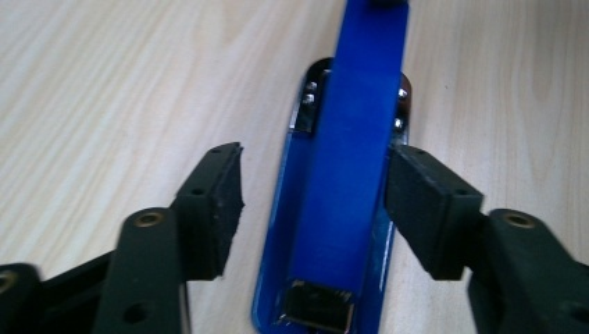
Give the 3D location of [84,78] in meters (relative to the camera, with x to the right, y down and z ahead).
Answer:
(-0.124, -0.052, 0.176)

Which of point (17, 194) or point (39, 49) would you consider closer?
point (17, 194)

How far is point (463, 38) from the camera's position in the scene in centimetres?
17.8

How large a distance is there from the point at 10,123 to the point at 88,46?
0.062 metres

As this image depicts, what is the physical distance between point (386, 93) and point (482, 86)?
105 millimetres

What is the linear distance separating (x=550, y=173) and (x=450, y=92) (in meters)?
0.061

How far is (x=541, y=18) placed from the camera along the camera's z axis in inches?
7.20

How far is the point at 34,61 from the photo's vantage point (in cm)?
18.3

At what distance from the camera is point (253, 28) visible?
0.613 feet

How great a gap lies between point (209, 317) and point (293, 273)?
6.0cm

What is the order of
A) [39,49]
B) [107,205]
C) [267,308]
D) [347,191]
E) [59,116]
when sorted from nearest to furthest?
[347,191] < [267,308] < [107,205] < [59,116] < [39,49]

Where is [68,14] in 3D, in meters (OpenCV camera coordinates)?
(-0.150, -0.101, 0.199)

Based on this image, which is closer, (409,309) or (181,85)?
(409,309)

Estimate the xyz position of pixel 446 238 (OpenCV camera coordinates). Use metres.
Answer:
(0.034, 0.016, 0.066)

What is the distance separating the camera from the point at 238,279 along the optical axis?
12.9 cm

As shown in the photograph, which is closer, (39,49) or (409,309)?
(409,309)

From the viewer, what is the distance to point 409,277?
0.415ft

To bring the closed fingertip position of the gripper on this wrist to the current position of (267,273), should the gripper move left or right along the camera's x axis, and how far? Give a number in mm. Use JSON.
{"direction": "left", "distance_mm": 21}

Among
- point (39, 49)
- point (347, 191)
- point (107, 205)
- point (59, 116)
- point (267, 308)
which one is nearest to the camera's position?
point (347, 191)

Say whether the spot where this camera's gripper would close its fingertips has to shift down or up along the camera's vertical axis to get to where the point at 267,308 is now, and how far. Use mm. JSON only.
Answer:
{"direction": "down", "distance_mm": 47}

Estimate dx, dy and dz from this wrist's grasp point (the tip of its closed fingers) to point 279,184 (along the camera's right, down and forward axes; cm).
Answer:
(-1.6, 0.0, 2.3)

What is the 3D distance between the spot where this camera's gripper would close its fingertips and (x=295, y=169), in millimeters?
26

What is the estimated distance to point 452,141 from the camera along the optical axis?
0.496 feet

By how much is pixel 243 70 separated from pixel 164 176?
0.243ft

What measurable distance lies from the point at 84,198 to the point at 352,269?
133 millimetres

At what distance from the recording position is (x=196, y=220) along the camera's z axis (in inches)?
2.73

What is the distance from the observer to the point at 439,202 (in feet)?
0.218
